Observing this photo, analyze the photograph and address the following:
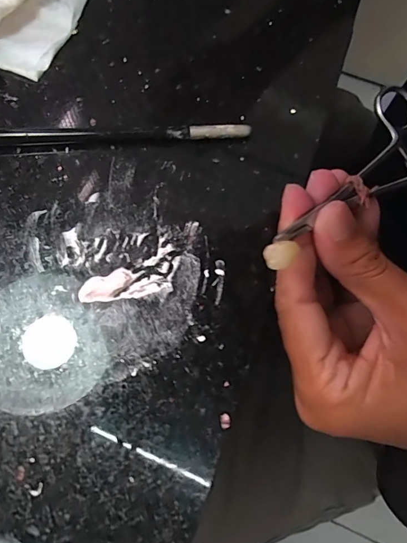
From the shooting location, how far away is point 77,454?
0.423 feet

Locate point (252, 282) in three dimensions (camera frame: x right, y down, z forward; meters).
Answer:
(0.018, 0.003, 0.151)

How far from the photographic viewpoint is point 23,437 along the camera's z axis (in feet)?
0.419

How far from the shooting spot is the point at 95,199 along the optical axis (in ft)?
0.500

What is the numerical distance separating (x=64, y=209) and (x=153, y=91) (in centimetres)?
7.4

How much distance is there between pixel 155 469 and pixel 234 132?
0.137 metres

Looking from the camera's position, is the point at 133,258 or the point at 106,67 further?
the point at 106,67

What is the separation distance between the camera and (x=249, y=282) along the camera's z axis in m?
0.151

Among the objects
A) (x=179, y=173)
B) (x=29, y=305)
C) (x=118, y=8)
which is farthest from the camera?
(x=118, y=8)

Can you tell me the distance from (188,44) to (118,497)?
0.197m

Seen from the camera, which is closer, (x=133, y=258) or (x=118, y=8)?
(x=133, y=258)

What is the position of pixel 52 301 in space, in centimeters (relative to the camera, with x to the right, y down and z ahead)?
(-5.9, 1.0, 14.0)

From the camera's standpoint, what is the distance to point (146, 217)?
0.153 metres

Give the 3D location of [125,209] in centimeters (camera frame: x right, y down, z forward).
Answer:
(-3.4, -2.8, 15.3)

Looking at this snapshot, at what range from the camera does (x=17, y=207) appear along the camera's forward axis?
147mm

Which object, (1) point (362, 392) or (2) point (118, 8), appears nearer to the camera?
(1) point (362, 392)

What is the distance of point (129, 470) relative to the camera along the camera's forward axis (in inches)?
5.11

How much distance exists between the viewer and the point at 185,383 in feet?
0.455

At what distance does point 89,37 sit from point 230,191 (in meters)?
0.111

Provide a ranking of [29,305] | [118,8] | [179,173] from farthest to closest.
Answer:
1. [118,8]
2. [179,173]
3. [29,305]

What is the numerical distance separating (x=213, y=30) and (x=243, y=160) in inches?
3.21

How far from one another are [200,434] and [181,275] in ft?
0.185

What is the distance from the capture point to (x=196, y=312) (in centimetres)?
14.6
